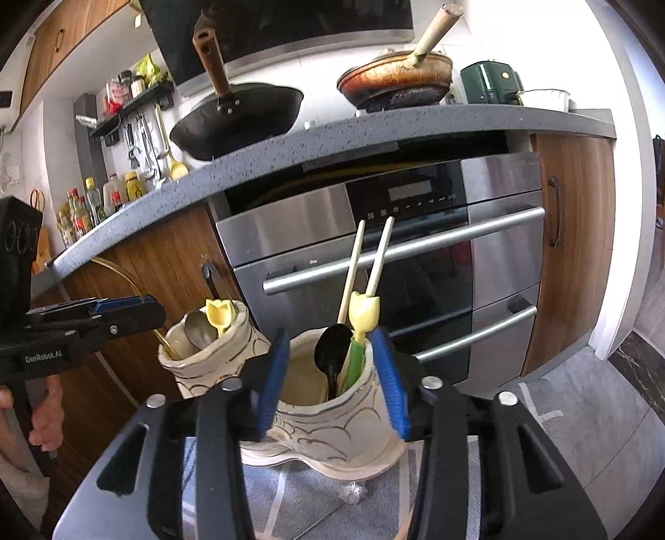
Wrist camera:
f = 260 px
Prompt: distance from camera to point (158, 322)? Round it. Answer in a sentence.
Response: Measured from the camera, point (158, 322) is 0.14 m away.

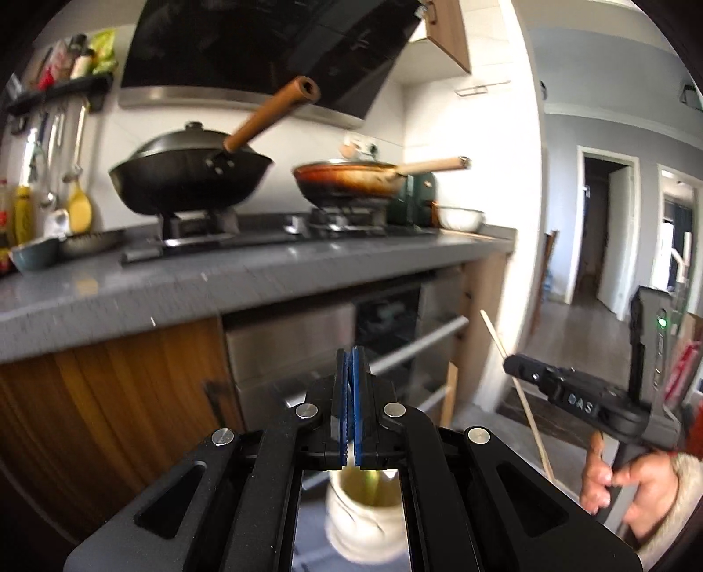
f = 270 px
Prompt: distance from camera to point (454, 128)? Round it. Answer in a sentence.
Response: Measured from the camera, point (454, 128) is 0.98 m away.

